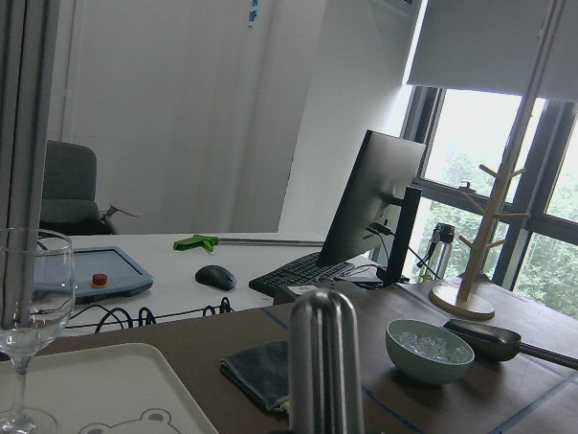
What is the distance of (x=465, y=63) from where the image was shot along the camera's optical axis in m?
2.497

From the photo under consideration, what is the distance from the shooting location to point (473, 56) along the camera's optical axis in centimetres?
246.3

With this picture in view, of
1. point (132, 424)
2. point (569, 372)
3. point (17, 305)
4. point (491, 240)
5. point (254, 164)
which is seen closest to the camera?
point (17, 305)

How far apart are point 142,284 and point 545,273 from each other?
7.834 ft

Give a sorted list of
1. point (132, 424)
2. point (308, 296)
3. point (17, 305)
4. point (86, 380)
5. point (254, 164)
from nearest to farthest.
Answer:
point (308, 296) → point (17, 305) → point (132, 424) → point (86, 380) → point (254, 164)

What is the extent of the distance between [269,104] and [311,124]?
0.275m

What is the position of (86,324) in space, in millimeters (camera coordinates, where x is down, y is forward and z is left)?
(195, 814, 368)

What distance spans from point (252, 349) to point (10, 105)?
41.7 centimetres

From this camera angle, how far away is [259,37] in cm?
251.5

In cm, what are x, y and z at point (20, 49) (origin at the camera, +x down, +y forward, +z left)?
(-16.7, 44.6, 26.7)

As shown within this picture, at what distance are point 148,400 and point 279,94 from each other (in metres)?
2.152

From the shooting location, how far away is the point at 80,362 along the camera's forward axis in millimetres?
544

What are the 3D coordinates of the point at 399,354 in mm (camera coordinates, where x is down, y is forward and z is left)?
(204, 655, -164)

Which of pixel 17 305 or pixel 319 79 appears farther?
pixel 319 79

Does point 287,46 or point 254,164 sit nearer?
point 287,46

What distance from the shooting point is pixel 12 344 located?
14.47 inches

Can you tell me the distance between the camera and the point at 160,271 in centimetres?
113.7

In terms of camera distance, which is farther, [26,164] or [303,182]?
[303,182]

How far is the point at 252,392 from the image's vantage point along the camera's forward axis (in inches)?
21.57

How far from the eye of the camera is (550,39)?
1.154m

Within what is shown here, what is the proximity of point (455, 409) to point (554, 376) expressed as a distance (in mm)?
292

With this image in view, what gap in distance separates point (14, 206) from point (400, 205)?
90.7 centimetres

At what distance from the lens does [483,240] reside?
104.5 centimetres
